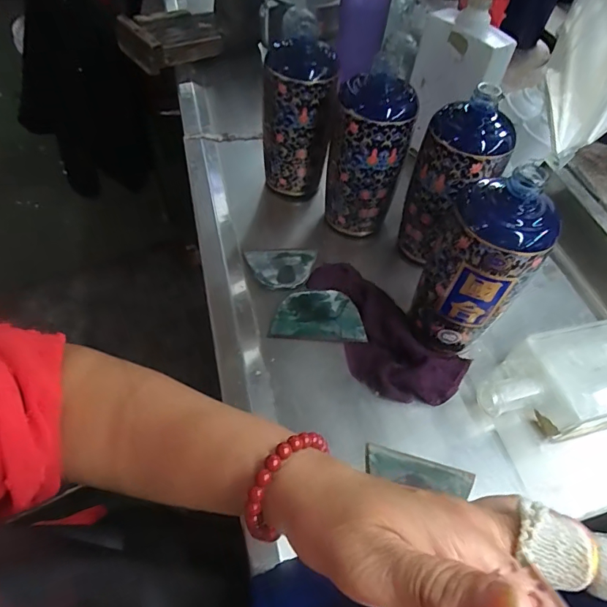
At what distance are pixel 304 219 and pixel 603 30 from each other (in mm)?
343

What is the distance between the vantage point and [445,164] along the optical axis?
0.41 m

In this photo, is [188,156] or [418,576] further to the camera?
[188,156]

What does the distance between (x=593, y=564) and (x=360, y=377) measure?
10.12 inches

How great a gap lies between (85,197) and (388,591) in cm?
158.3

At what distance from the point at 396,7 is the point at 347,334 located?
2.022ft

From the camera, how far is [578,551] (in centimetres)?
17.6

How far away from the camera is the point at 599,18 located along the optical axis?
0.36 meters

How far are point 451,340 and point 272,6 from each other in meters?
0.66

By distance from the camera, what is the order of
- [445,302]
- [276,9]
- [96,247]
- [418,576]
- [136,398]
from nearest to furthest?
[418,576]
[136,398]
[445,302]
[276,9]
[96,247]

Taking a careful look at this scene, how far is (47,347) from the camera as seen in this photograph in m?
0.29

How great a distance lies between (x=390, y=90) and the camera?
0.42m

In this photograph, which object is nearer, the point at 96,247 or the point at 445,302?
the point at 445,302

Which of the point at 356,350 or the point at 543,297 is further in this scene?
the point at 543,297

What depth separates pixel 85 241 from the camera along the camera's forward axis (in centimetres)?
162.9

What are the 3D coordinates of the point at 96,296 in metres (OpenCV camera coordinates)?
(-0.553, -0.018, 1.178)

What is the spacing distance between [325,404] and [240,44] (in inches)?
26.45

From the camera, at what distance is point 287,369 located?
42.4 centimetres

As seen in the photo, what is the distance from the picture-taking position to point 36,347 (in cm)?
28.3

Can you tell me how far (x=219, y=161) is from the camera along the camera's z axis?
2.078ft

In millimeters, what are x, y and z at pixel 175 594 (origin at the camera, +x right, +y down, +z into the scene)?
(-84, 191, 283)

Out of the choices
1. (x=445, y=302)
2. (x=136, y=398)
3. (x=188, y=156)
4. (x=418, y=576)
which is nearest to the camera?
(x=418, y=576)

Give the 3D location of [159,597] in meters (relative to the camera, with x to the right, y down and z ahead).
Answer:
(-0.091, 0.186, 0.273)
